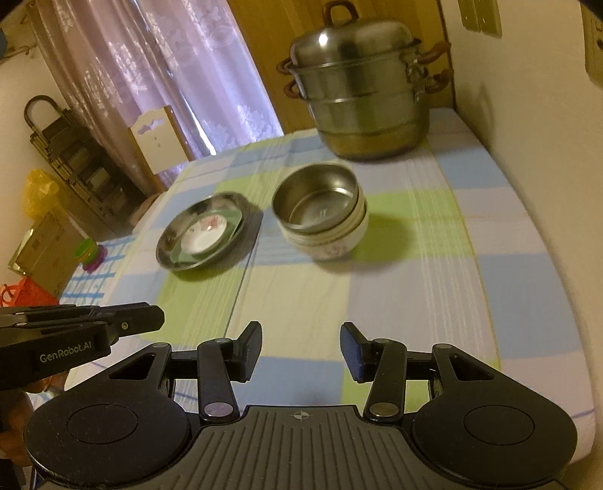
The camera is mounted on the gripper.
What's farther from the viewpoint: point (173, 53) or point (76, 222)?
point (76, 222)
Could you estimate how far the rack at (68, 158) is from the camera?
about 1.58 m
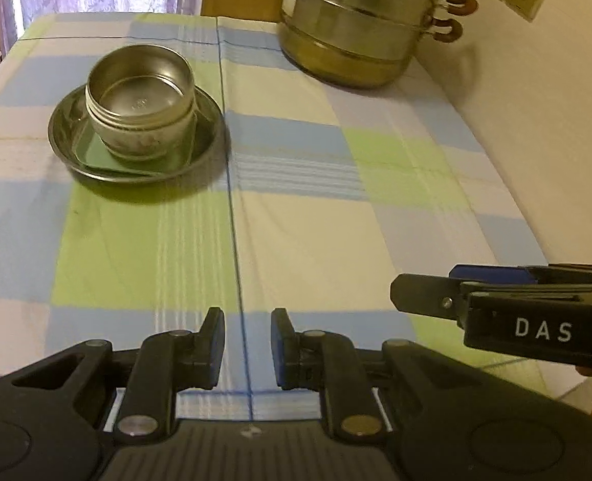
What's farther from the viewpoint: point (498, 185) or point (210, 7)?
point (210, 7)
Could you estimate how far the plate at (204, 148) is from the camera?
about 0.43 m
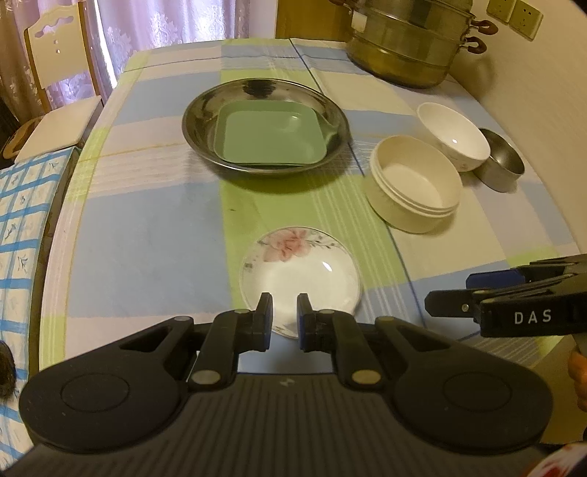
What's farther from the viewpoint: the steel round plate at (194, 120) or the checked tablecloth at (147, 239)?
the steel round plate
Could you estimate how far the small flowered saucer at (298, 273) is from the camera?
about 0.26 m
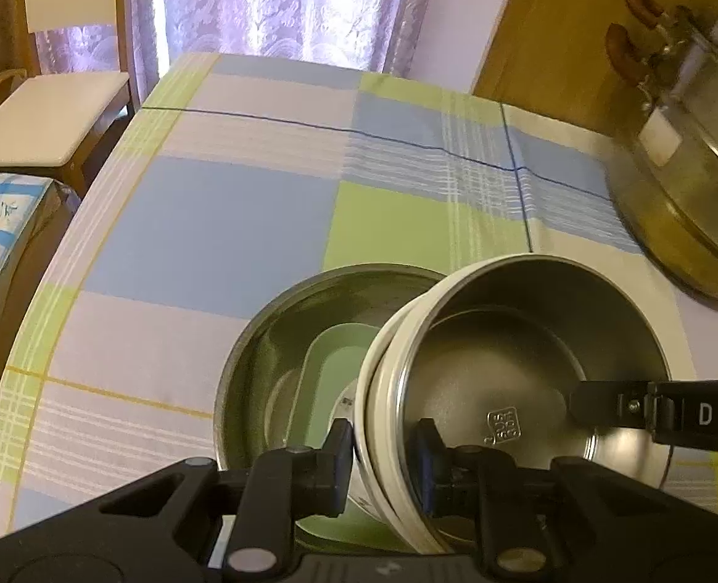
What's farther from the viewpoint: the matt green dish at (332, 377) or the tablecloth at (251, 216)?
the tablecloth
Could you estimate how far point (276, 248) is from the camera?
about 0.35 m
